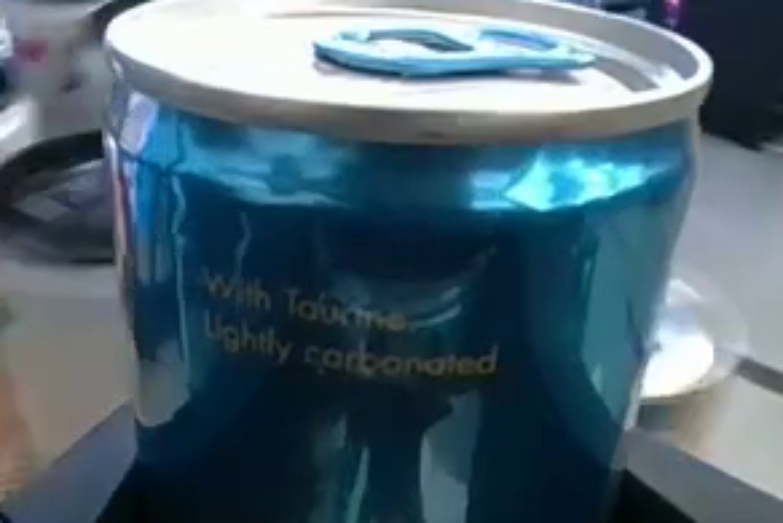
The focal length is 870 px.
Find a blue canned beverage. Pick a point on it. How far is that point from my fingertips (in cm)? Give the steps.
Where the fingertips would meet: pixel (387, 436), depth ≈ 10.9 cm
Blue canned beverage: pixel (406, 315), depth ≈ 6.4 cm
Forward = object depth − fingertip depth = 6.4 − 10.9 = -4.5 cm
Right of the fingertips ≈ -0.3 cm
Down from the fingertips ≈ -1.7 cm
Straight-line distance = √(forward² + right² + down²) = √((-4.5)² + (-0.3)² + (-1.7)²) = 4.8 cm
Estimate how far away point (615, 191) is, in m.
0.063
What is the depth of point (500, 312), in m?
0.064
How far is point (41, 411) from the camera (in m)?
0.185
